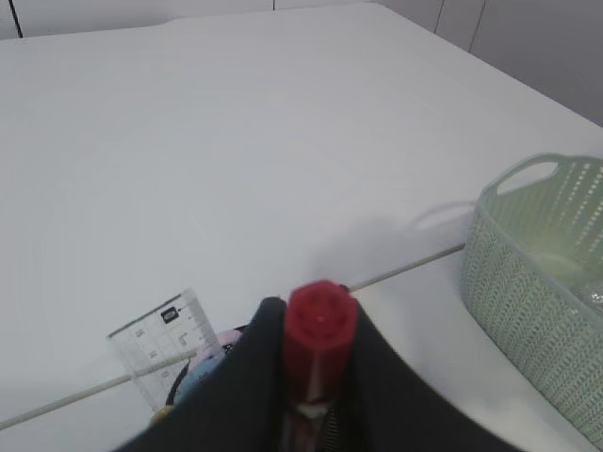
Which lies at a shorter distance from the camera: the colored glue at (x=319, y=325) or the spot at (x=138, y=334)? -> Going with the colored glue at (x=319, y=325).
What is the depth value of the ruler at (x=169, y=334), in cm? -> It's about 15.4 cm away.
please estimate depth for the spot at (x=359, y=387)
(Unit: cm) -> Roughly 8.0 cm from the viewpoint.
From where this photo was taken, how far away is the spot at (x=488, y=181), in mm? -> Its depth is about 484 mm.
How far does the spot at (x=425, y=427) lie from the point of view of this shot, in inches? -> It's 2.6 in away.
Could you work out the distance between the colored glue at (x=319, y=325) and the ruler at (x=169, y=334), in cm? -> That's roughly 8.9 cm.
